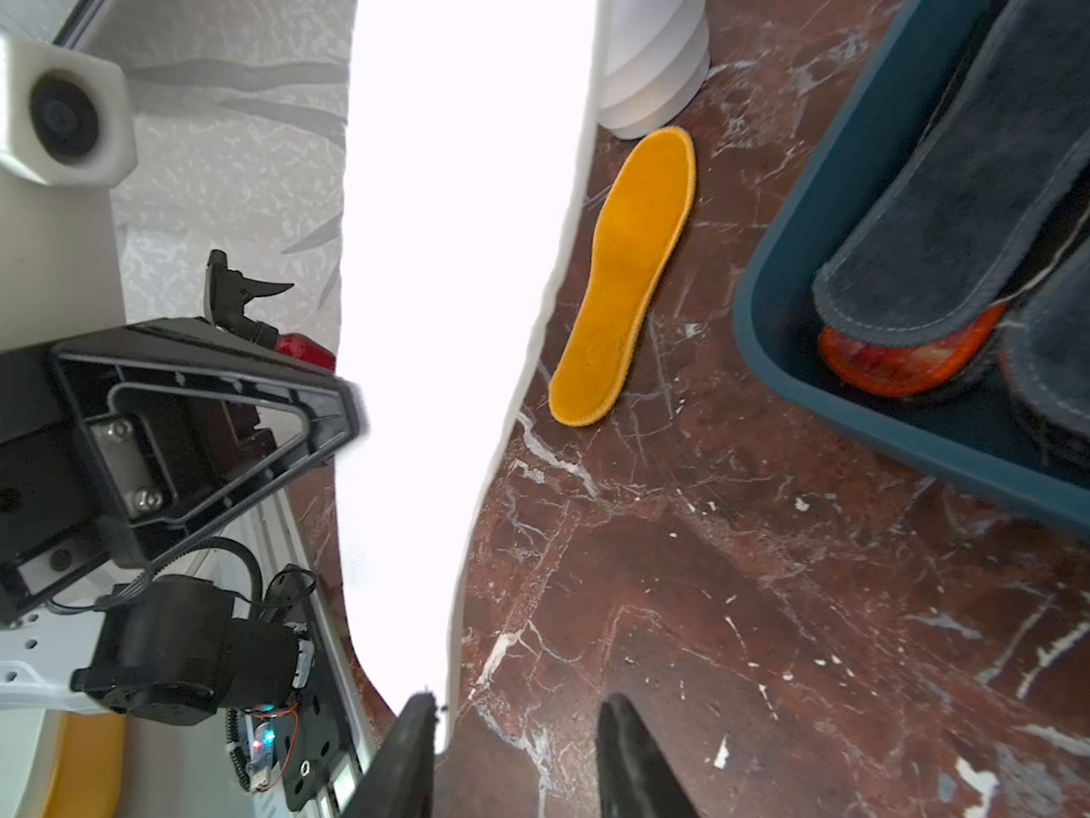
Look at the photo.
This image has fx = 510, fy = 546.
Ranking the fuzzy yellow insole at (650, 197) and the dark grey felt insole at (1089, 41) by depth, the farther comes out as the fuzzy yellow insole.
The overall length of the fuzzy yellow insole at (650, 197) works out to 235 millimeters.
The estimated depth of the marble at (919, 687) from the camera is 193 millimeters.
